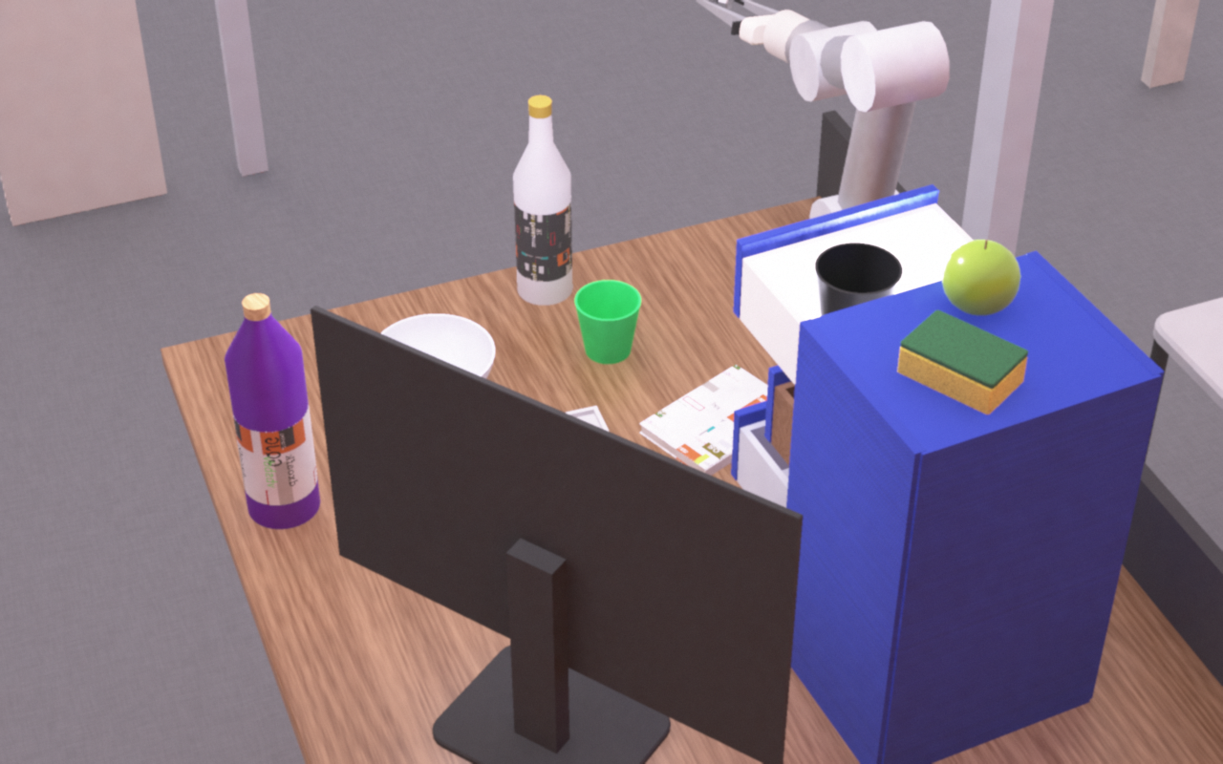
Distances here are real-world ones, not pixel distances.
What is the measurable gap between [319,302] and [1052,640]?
7.252 feet

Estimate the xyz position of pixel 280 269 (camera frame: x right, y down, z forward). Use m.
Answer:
(-0.663, -0.225, 4.161)

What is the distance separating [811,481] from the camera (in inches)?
83.70

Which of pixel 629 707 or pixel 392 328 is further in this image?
pixel 392 328

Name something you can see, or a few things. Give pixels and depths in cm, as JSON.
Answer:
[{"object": "bottle", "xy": [543, 213], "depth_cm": 272.9}, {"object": "book", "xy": [705, 420], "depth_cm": 261.8}]

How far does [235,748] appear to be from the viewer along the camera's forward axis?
321.2 cm

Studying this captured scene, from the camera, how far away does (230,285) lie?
13.524 feet

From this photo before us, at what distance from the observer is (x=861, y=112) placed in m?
2.546

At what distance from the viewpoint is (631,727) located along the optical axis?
7.348ft

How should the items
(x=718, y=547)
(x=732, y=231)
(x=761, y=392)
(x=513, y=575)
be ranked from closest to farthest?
(x=718, y=547) < (x=513, y=575) < (x=761, y=392) < (x=732, y=231)

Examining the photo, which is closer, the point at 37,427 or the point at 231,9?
the point at 37,427

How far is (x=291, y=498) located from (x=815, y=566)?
2.167 ft

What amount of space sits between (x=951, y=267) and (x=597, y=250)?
967 millimetres

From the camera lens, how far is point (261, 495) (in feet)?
8.065

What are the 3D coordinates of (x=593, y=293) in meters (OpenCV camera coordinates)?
(-0.023, -0.116, 2.733)

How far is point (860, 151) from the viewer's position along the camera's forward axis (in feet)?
8.476

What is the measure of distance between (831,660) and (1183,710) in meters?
0.401

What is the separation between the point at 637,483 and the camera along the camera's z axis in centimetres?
193.0
